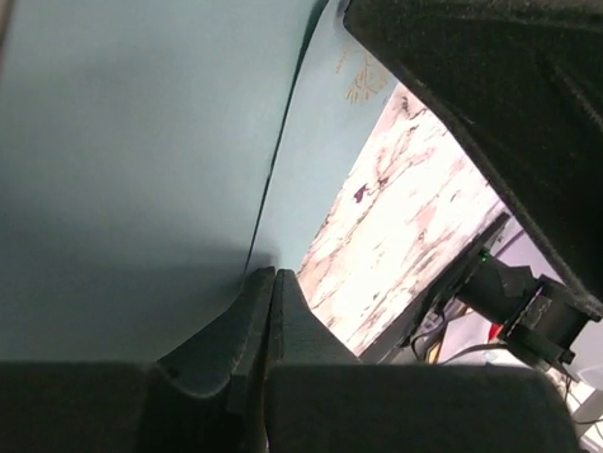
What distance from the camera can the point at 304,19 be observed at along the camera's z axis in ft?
0.31

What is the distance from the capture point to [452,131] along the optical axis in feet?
0.33

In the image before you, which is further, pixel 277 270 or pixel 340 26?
pixel 277 270

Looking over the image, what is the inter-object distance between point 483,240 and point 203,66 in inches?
20.51

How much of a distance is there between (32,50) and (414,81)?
66mm

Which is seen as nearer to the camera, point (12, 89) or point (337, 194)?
point (12, 89)

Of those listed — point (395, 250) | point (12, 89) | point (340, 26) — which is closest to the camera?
point (12, 89)

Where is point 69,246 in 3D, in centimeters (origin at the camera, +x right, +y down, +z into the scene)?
(-3.9, 0.3, 8.2)

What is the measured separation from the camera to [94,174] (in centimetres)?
7.8

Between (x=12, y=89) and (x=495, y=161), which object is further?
(x=495, y=161)

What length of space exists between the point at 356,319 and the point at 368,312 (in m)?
0.02

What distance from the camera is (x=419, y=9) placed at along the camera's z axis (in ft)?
0.28

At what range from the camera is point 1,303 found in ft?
0.26

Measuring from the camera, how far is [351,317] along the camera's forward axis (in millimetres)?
284

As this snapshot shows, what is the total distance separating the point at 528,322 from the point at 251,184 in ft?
1.52

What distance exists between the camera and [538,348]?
48.4 centimetres

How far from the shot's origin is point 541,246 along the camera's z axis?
100mm

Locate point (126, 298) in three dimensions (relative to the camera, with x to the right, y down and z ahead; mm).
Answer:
(-37, 15, 103)

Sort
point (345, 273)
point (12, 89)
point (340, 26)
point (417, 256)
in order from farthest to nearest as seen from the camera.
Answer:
1. point (417, 256)
2. point (345, 273)
3. point (340, 26)
4. point (12, 89)

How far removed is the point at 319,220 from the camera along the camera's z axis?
0.16 metres

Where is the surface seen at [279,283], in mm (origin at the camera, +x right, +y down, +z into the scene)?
(-6, 15, 129)

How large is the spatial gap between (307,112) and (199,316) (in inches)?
2.40
